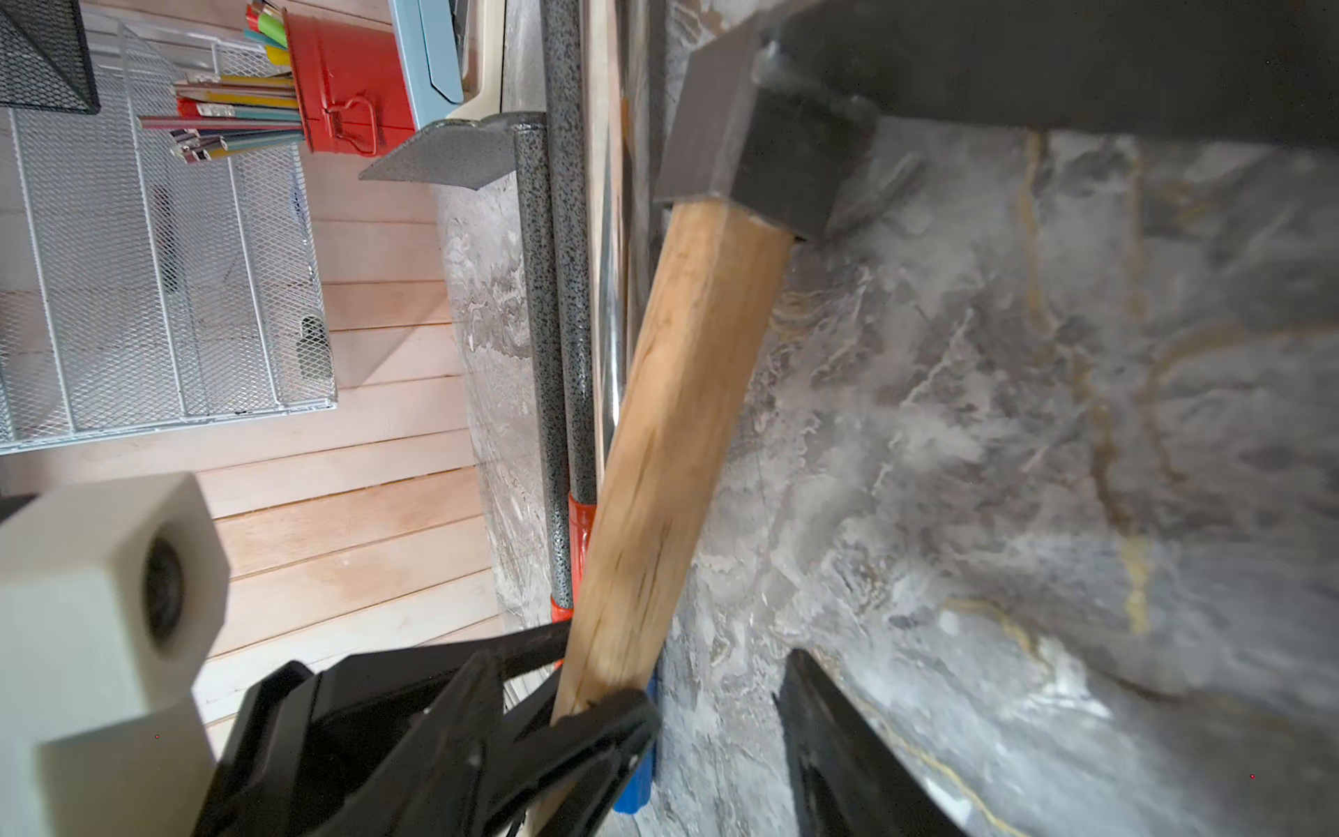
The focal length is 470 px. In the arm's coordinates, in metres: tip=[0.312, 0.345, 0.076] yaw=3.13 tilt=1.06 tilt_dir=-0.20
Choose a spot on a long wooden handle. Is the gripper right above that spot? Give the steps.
Long wooden handle: pixel (727, 254)
Going straight down, the gripper lands at: (844, 583)
Gap right in the picture ≈ -0.007 m
Gap up in the picture ≈ 0.077 m
Picture right, in the arm's axes = (cos(yaw), sin(yaw)) = (cos(3.13), sin(3.13)) = (-1.000, 0.012)
Picture up, in the arm's axes = (-sin(yaw), cos(yaw)) = (-0.012, -1.000)
Move = gap right · picture right + gap up · picture up = -0.007 · (-1.000, 0.012) + 0.077 · (-0.012, -1.000) = (0.006, -0.077) m
New position = tip + move = (0.312, 0.345) + (0.006, -0.077) = (0.318, 0.268) m
Distance to move = √(0.006² + (-0.077)²) = 0.077 m
Lined up (within 0.02 m)? 0.077 ≥ 0.02, so no
